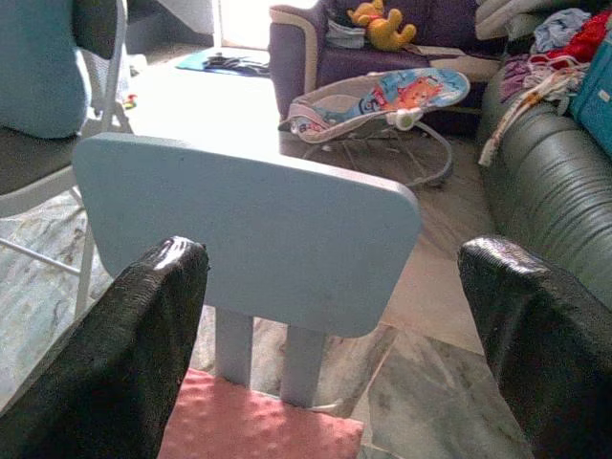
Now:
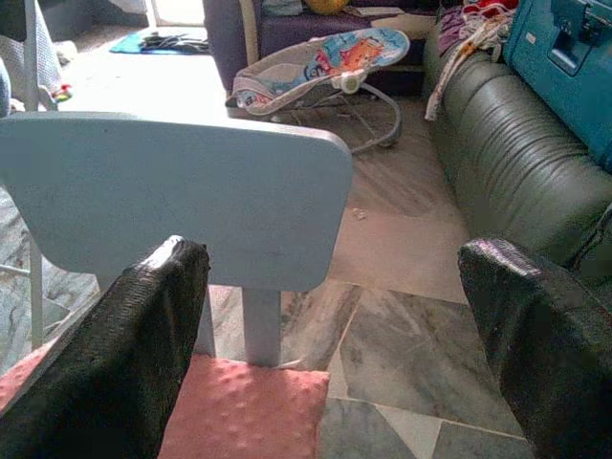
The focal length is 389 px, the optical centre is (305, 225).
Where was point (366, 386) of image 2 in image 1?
[392, 436]
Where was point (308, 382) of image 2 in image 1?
[342, 430]
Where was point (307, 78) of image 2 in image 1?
[361, 111]
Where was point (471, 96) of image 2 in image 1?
[532, 147]
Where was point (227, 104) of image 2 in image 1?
[280, 128]
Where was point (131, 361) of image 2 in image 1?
on the gripper
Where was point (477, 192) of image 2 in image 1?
[530, 247]
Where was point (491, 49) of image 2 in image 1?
[558, 101]
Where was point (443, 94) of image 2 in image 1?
[501, 141]
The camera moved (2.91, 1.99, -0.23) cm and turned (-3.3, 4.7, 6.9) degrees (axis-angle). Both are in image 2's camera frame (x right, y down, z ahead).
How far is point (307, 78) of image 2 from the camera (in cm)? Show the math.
Match in image 1: (361, 111)
Lens distortion: small
Corrected for the turn = (361, 111) rotated by (3.3, -4.7, -6.9) degrees = (314, 83)
Disparity in x = 314 - 307 = 7 px, too small to triangulate
Depth ≈ 152.3 cm
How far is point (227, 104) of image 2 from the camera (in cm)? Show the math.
Match in image 1: (280, 128)
Lens distortion: small
Corrected for the turn = (280, 128) rotated by (3.3, -4.7, -6.9) degrees = (234, 109)
Disparity in x = 234 - 227 = 7 px, too small to triangulate
Depth ≈ 160.8 cm
